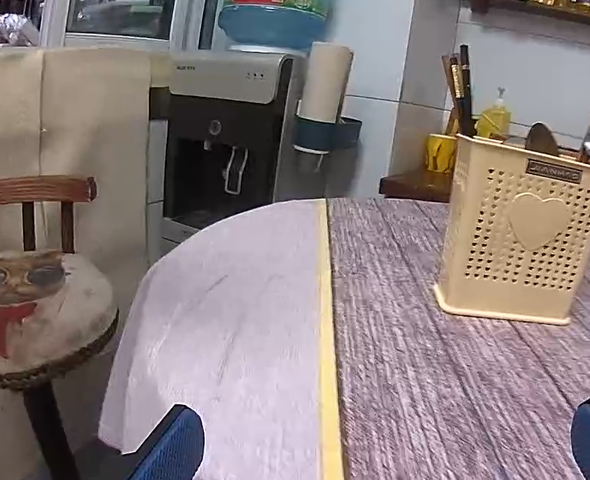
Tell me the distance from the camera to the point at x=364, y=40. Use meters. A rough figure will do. approximately 1.05 metres
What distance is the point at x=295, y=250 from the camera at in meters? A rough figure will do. approximately 0.50 metres
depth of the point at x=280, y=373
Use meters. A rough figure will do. approximately 0.29 metres
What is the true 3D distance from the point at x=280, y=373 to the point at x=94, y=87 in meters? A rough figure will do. approximately 0.84 metres
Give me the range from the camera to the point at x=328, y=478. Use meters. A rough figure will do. approximately 0.20 metres
